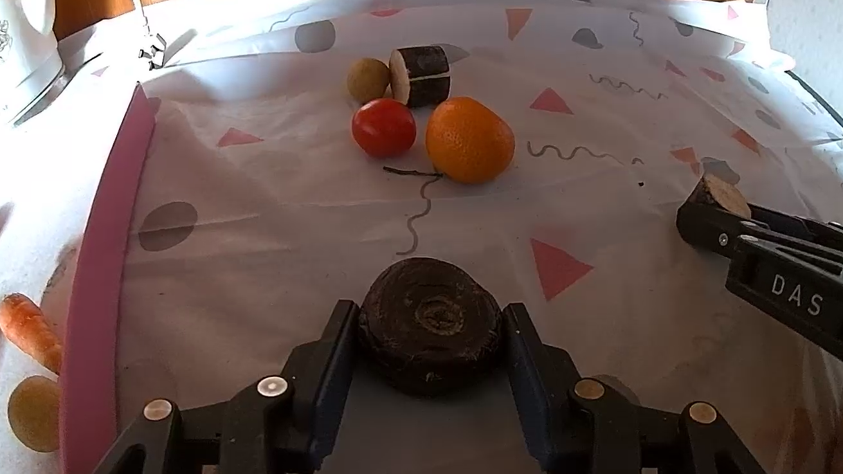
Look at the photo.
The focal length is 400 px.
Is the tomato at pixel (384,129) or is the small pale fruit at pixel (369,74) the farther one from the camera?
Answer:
small pale fruit
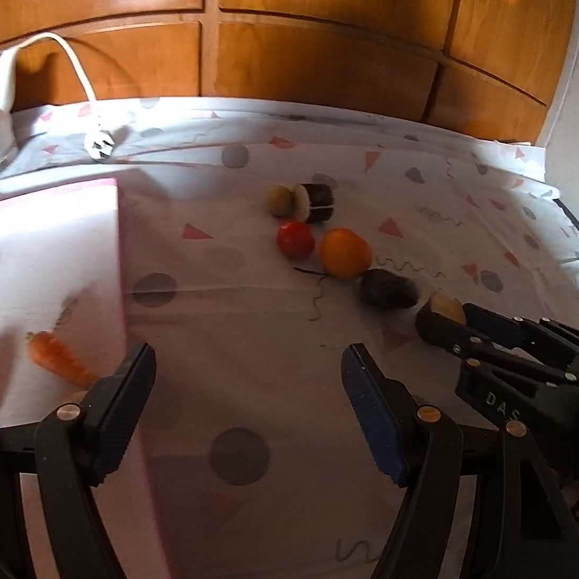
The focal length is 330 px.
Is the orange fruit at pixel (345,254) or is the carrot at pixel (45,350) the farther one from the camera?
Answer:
orange fruit
